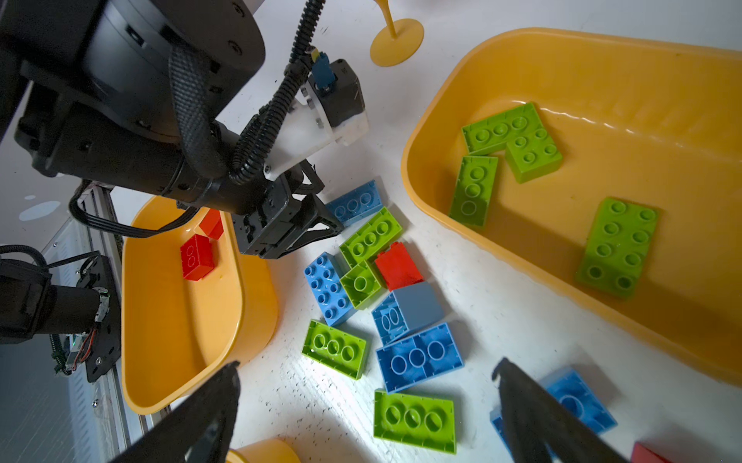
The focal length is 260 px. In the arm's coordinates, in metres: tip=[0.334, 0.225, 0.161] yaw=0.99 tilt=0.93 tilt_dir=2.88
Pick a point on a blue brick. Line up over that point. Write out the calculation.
Blue brick: pixel (423, 355)
Going straight down, the gripper lands at: (429, 358)
Error right in the image ≈ -0.004 m
Error up in the image ≈ 0.002 m
Image right, in the arm's axes = (cos(yaw), sin(yaw)) = (cos(0.99), sin(0.99)) = (0.549, 0.836)
Image up, in the arm's axes = (-sin(yaw), cos(yaw)) = (-0.836, 0.549)
Move = error right × image right + error up × image up = -0.004 × (0.549, 0.836) + 0.002 × (-0.836, 0.549) = (-0.004, -0.002) m
New position = tip + move = (0.334, 0.225) + (-0.004, -0.002) = (0.330, 0.223) m
Length of the move = √((-0.004)² + (-0.002)²) = 0.004 m
Lined up already (within 0.02 m)? 0.004 < 0.02, so yes
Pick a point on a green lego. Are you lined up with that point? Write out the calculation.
Green lego: pixel (333, 348)
Going straight down, the gripper lands at: (429, 358)
Error right in the image ≈ -0.092 m
Error up in the image ≈ 0.008 m
Image right, in the arm's axes = (cos(yaw), sin(yaw)) = (cos(0.99), sin(0.99)) = (0.549, 0.836)
Image up, in the arm's axes = (-sin(yaw), cos(yaw)) = (-0.836, 0.549)
Move = error right × image right + error up × image up = -0.092 × (0.549, 0.836) + 0.008 × (-0.836, 0.549) = (-0.057, -0.073) m
New position = tip + move = (0.334, 0.225) + (-0.057, -0.073) = (0.277, 0.152) m
Length of the move = √((-0.057)² + (-0.073)²) = 0.093 m
Lined up (within 0.02 m)? 0.093 ≥ 0.02, so no
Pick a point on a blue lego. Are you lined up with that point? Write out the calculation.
Blue lego: pixel (410, 309)
Going straight down, the gripper lands at: (429, 358)
Error right in the image ≈ -0.009 m
Error up in the image ≈ 0.034 m
Image right, in the arm's axes = (cos(yaw), sin(yaw)) = (cos(0.99), sin(0.99)) = (0.549, 0.836)
Image up, in the arm's axes = (-sin(yaw), cos(yaw)) = (-0.836, 0.549)
Move = error right × image right + error up × image up = -0.009 × (0.549, 0.836) + 0.034 × (-0.836, 0.549) = (-0.033, 0.011) m
New position = tip + move = (0.334, 0.225) + (-0.033, 0.011) = (0.301, 0.236) m
Length of the move = √((-0.033)² + 0.011²) = 0.035 m
Lined up (within 0.02 m)? 0.035 ≥ 0.02, so no
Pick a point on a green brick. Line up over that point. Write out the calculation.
Green brick: pixel (413, 420)
Going straight down, the gripper lands at: (429, 358)
Error right in the image ≈ -0.019 m
Error up in the image ≈ -0.042 m
Image right, in the arm's axes = (cos(yaw), sin(yaw)) = (cos(0.99), sin(0.99)) = (0.549, 0.836)
Image up, in the arm's axes = (-sin(yaw), cos(yaw)) = (-0.836, 0.549)
Move = error right × image right + error up × image up = -0.019 × (0.549, 0.836) + (-0.042) × (-0.836, 0.549) = (0.025, -0.039) m
New position = tip + move = (0.334, 0.225) + (0.025, -0.039) = (0.359, 0.186) m
Length of the move = √(0.025² + (-0.039)²) = 0.046 m
Lined up already (within 0.02 m)? 0.046 ≥ 0.02, so no
